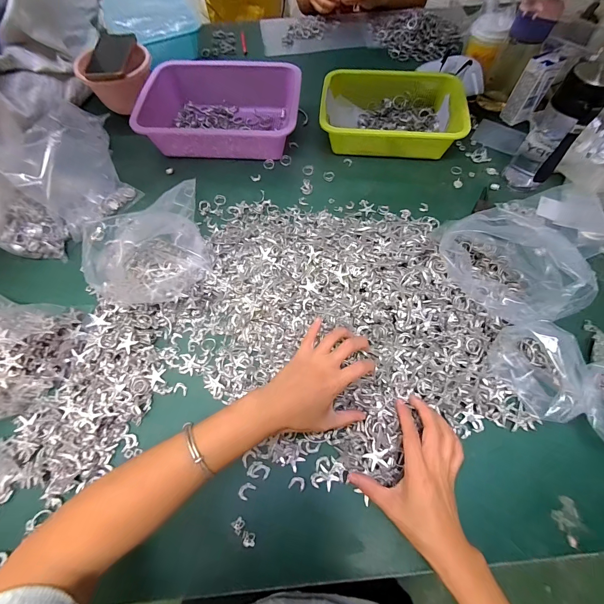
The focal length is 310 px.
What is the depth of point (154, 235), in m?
0.376
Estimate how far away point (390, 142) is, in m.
0.575
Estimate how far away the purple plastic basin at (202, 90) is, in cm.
62.6
